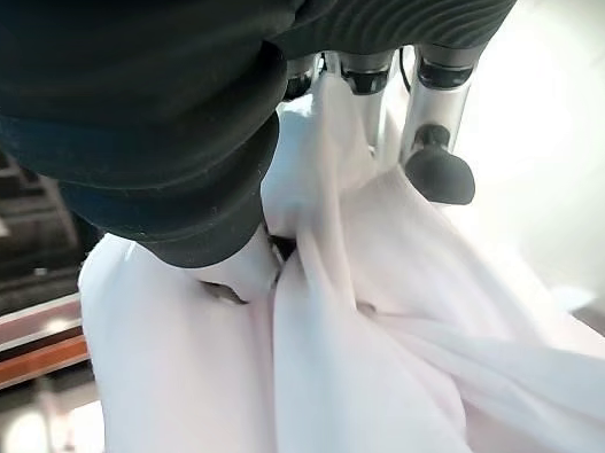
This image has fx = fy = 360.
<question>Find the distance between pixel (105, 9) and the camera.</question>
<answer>0.042 meters.</answer>
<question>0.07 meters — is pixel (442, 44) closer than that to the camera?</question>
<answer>No.</answer>
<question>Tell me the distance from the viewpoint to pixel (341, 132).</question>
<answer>0.118 meters.</answer>
